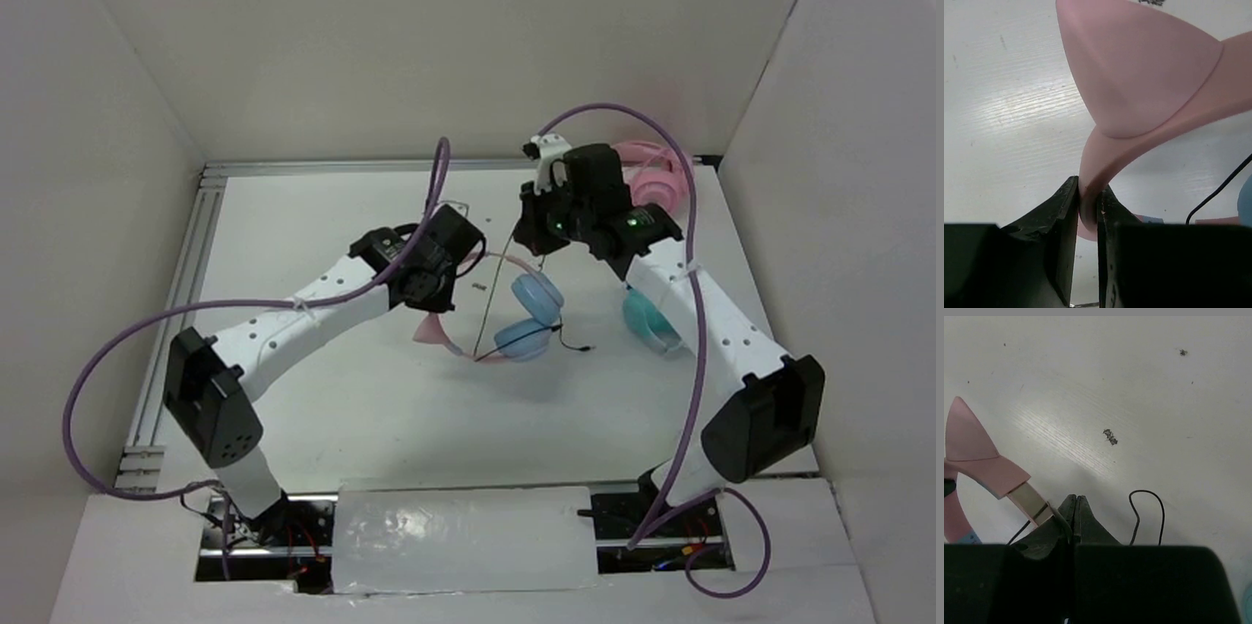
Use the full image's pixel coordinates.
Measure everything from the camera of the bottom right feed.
what depth is the spot at 1090,451 at
Roughly is fine. Answer in a sentence.
The camera is 39 cm from the spot at 1090,451.
Along the viewing direction, how far away is the spot at 1152,352? Roughly is fine. Answer in a sentence.
The spot at 1152,352 sits about 39 cm away.
What's the range from the camera to the spot at 1249,381? Roughly is fine. Tell me briefly.
Roughly 37 cm from the viewpoint.
